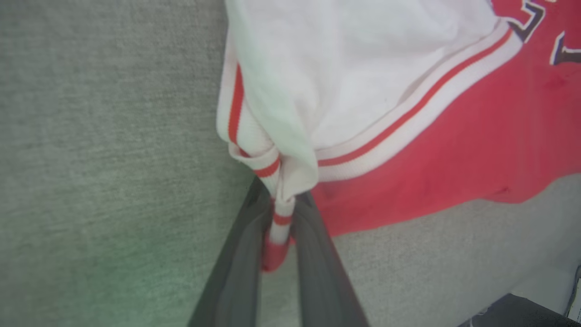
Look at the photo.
> Where along the depth axis is pixel (504, 273), counting from the camera, in millimeters? No need to be exact.
about 176mm
> What is the depth value of pixel (170, 196), in millimeters? No need to be exact.
about 84mm
> closer to camera: pixel (529, 63) or pixel (278, 189)?
pixel (278, 189)
